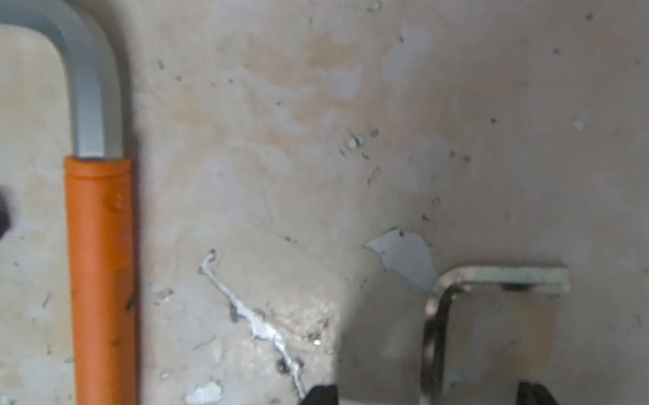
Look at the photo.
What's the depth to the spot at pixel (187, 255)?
The depth is 10.4 cm.
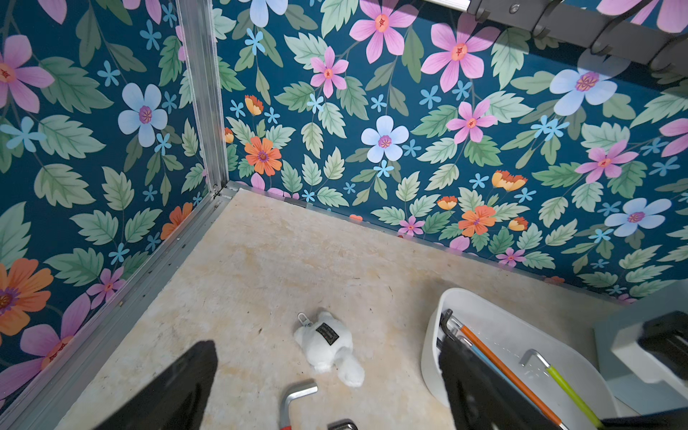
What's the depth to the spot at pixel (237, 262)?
The depth is 43.0 cm.
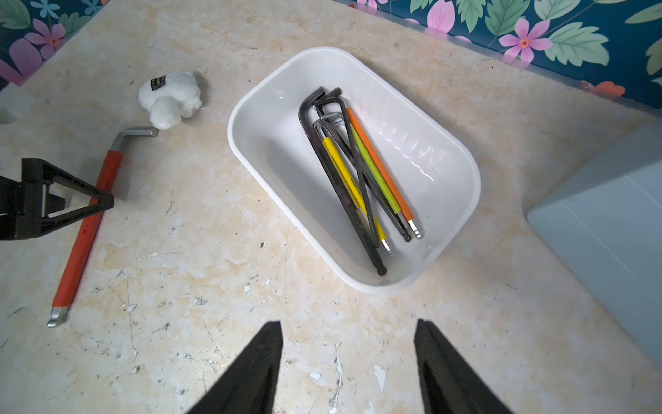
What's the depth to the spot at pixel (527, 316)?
The depth is 23.4 cm.
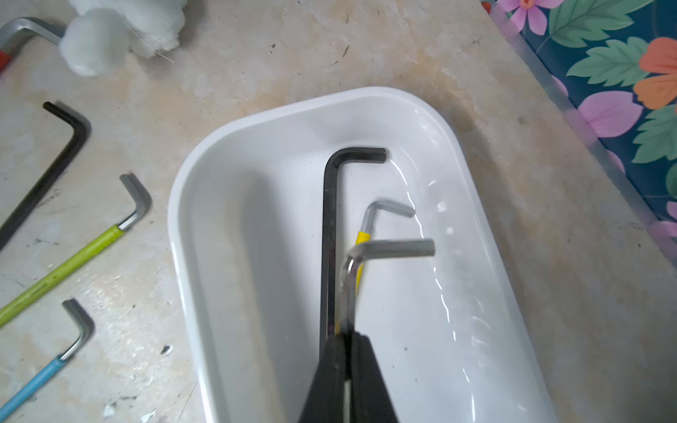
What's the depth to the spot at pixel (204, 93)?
The depth is 21.3 cm.
